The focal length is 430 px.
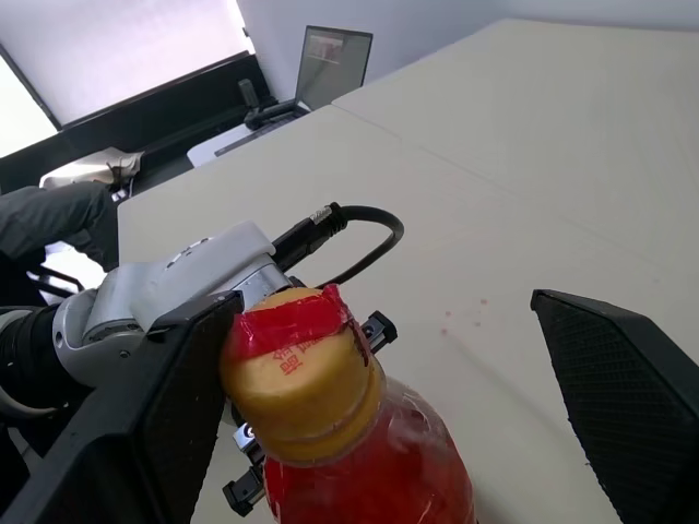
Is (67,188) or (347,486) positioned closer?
(347,486)

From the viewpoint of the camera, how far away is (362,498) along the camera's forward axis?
9.6 cm

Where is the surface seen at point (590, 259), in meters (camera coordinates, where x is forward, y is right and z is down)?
(0.325, 0.186, -0.001)

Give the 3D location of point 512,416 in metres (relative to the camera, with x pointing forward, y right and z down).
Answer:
(0.255, 0.100, 0.093)

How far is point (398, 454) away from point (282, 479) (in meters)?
0.028

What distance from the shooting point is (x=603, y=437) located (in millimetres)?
76

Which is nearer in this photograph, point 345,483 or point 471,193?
point 345,483

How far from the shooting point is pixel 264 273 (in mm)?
144

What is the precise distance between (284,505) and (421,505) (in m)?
0.032

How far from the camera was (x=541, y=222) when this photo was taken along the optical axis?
14.62 inches

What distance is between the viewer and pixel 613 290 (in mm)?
299

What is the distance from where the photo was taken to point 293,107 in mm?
1085

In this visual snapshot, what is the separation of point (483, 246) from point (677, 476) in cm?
32.0

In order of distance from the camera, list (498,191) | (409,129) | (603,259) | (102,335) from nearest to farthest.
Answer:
(102,335), (603,259), (498,191), (409,129)

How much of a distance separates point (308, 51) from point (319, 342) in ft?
3.479

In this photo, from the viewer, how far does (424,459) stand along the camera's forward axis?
10.5 centimetres

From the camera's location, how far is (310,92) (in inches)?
40.46

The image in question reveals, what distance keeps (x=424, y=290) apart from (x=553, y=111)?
307 mm

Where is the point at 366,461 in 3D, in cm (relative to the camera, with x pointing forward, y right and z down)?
(9.5, 0.5, 4.4)

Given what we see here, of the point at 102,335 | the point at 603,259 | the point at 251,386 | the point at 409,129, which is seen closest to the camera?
the point at 251,386

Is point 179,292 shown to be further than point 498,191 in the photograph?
No

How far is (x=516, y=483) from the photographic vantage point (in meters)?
0.228

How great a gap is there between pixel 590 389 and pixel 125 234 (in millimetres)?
615
